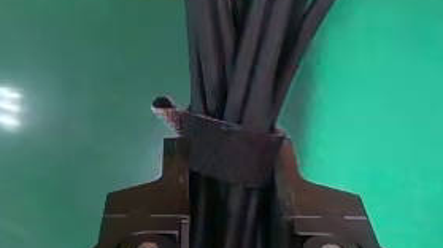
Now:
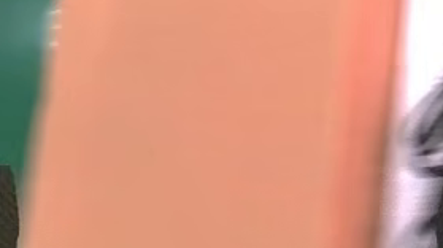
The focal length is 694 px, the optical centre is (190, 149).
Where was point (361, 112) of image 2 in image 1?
out of view
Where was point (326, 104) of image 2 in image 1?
out of view
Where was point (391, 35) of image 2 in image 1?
out of view
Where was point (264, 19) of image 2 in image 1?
out of view
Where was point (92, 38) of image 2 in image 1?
out of view
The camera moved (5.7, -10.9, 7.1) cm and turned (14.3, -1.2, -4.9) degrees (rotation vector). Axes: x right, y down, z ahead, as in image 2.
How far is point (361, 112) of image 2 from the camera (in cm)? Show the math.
Match in image 1: out of view, so can't triangulate
Depth by eye: about 36.2 cm
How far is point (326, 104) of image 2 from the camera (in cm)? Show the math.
Match in image 1: out of view, so can't triangulate
Depth by eye: about 37.7 cm
